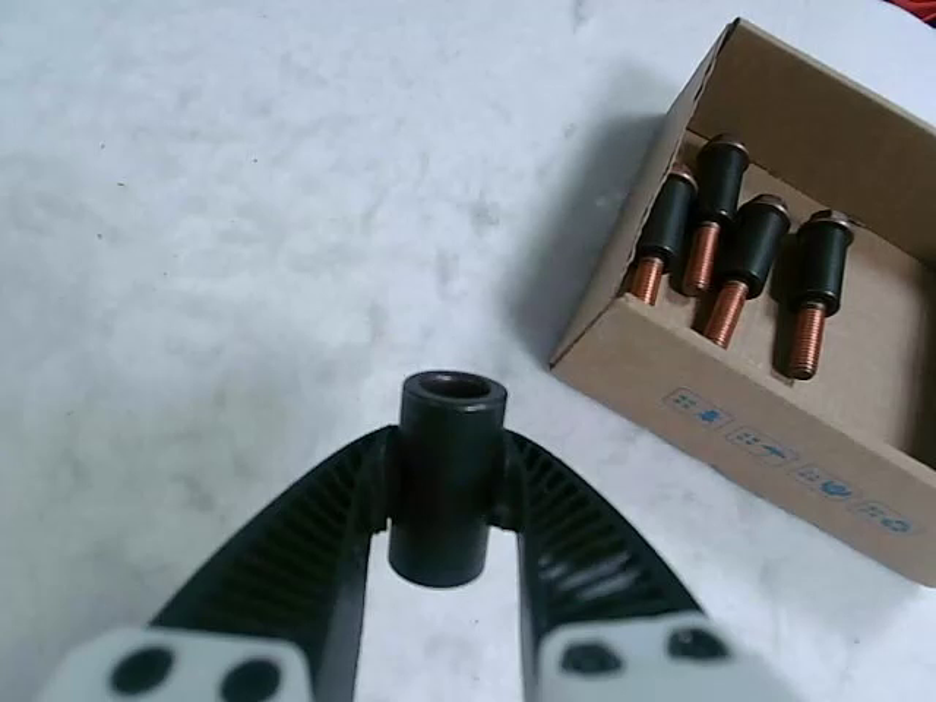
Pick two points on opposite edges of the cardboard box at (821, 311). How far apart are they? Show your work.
True size: about 14.6 cm
Edge pixels: (728, 479), (927, 123)
Size in the image = sqrt((927 - 728)^2 + (479 - 123)^2) = 408 px
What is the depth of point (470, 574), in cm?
12.9
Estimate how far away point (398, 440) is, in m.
0.127
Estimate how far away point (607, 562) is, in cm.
9.4
